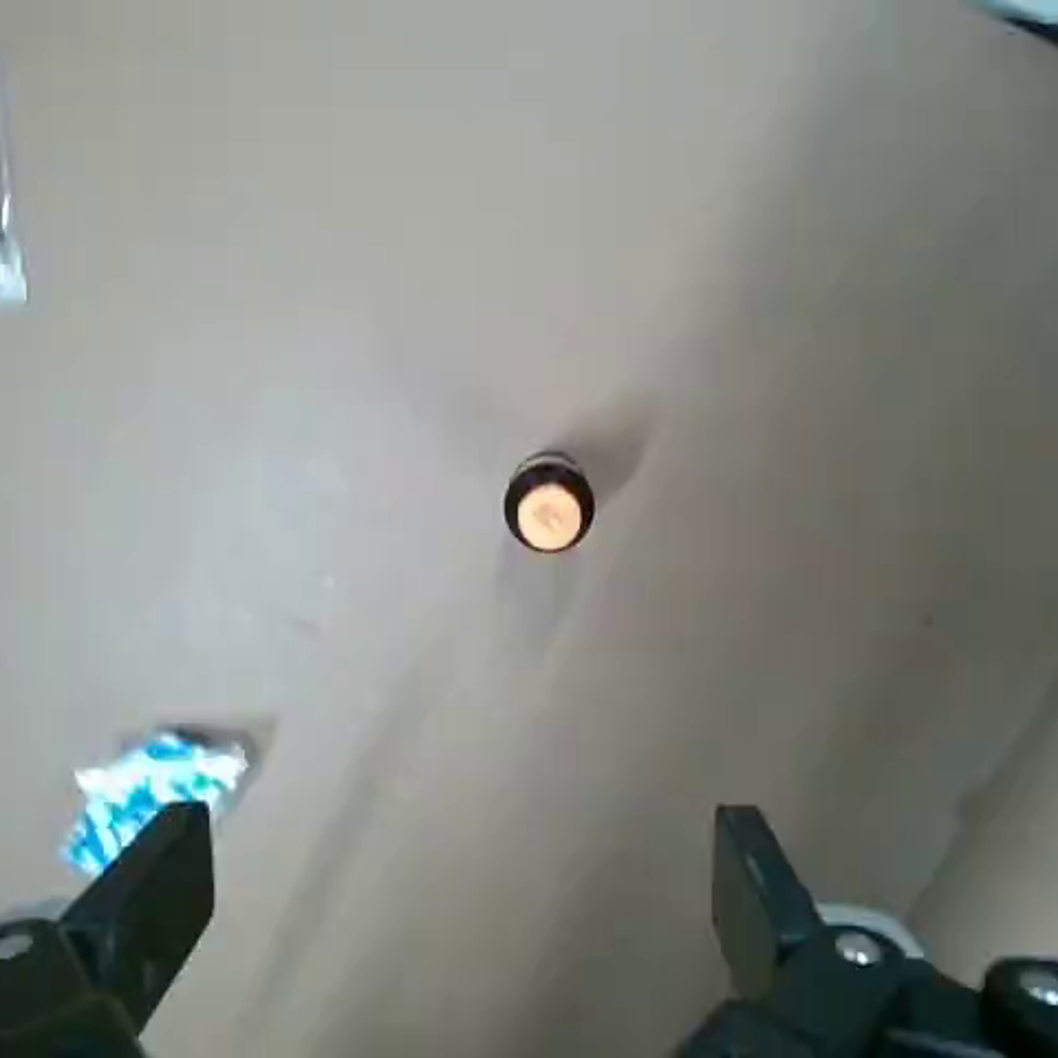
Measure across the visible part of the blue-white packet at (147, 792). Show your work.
Real span ≈ 12.1 cm
Edges: (73, 829), (247, 745)
Span in pixels = sqrt((247 - 73)^2 + (829 - 745)^2) = 193 px
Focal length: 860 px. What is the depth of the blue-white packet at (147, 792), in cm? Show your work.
Depth = focal length * real span / span in pixels = 860 * 12.1 / 193 = 53.9 cm
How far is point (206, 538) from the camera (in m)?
0.502
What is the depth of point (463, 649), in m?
0.509
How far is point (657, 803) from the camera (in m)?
0.523
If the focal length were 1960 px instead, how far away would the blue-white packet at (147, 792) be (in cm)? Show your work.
Depth = focal length * real span / span in pixels = 1960 * 12.1 / 193 = 122.9 cm
